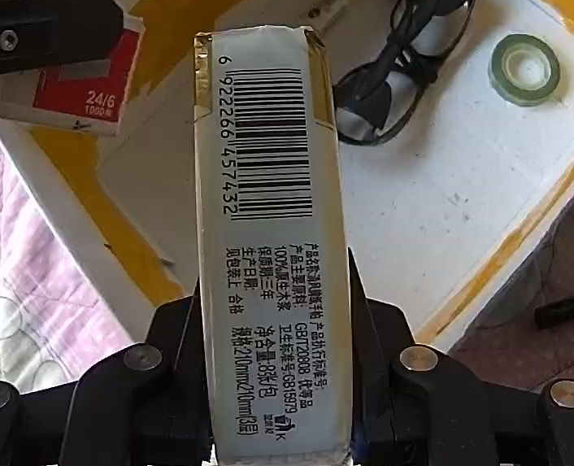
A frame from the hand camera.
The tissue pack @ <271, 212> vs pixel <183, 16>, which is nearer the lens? the tissue pack @ <271, 212>
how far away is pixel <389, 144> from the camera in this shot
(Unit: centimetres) around 29.5 centimetres
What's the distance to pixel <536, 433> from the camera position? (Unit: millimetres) around 71 millimetres
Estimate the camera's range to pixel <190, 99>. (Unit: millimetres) around 316 millimetres
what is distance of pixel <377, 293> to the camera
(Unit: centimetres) around 28.3 centimetres
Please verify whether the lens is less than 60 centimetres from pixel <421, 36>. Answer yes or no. yes
